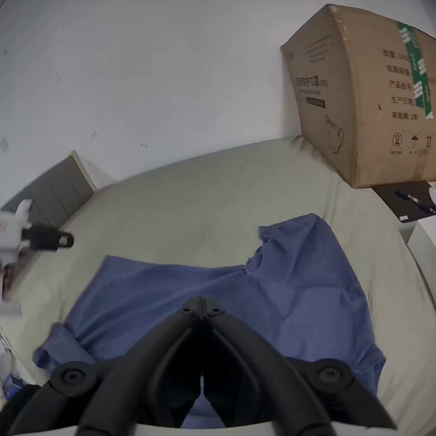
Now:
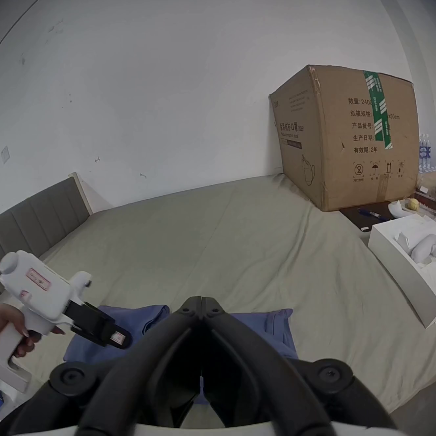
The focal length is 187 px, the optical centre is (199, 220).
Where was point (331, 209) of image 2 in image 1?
[362, 186]
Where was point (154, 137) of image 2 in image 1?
[152, 101]
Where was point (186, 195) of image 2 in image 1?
[192, 164]
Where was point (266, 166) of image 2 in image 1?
[282, 128]
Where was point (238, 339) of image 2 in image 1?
on the gripper
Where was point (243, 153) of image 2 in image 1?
[255, 113]
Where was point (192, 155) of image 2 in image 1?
[197, 117]
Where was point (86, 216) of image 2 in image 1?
[90, 194]
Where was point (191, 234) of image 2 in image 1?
[193, 215]
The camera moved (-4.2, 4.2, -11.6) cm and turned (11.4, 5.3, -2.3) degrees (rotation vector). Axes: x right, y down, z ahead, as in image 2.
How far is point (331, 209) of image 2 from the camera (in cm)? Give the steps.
Same point in image 1: (362, 186)
Lens distortion: too large to triangulate
Estimated depth: about 56.0 cm
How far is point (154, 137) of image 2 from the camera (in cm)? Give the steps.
Same point in image 1: (152, 101)
Lens distortion: too large to triangulate
Estimated depth: about 111.5 cm
